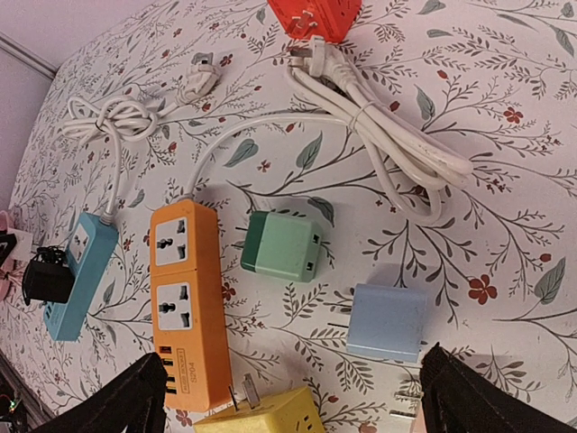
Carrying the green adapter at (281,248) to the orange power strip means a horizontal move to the left in the frame.
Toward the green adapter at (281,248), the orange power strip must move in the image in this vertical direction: up.
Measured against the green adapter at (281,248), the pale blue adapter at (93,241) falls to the left in the image.
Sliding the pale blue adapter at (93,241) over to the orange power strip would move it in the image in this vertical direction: down.
